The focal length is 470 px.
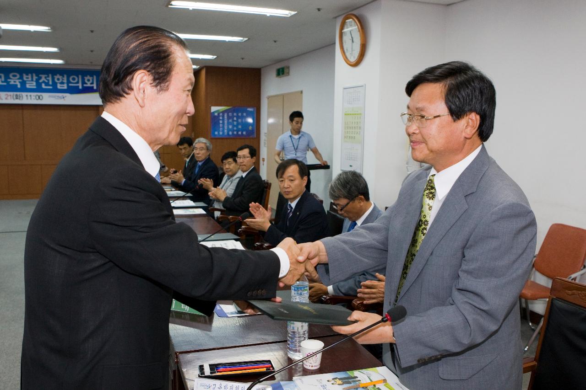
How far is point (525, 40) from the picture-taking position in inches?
154

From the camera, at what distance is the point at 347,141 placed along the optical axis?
17.4 ft

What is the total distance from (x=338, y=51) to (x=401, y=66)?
95 centimetres

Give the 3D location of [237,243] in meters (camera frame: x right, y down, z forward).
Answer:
(-0.39, 0.34, 3.30)

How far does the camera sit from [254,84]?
10.6 meters

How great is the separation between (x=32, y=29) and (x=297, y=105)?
169 inches

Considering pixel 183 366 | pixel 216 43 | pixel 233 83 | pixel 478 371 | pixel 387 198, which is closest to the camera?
pixel 478 371

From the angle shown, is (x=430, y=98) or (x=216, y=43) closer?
(x=430, y=98)

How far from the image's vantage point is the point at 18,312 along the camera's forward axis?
410 cm

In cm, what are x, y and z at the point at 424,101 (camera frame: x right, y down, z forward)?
(38, -27, 135)

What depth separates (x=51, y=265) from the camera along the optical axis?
102cm

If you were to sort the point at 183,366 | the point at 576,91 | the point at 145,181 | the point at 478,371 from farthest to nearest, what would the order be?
the point at 576,91
the point at 183,366
the point at 478,371
the point at 145,181

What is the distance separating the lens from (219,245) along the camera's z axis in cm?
316

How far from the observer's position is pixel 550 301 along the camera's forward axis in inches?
67.5

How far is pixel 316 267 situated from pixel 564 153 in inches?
110

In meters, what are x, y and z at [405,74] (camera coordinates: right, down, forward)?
(1.15, -1.23, 4.78)

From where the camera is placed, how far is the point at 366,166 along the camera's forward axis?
16.3ft

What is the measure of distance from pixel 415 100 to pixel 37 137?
11212mm

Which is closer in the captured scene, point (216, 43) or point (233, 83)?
point (216, 43)

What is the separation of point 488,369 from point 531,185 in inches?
119

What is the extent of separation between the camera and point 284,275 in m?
1.45

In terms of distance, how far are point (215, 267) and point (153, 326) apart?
0.65ft
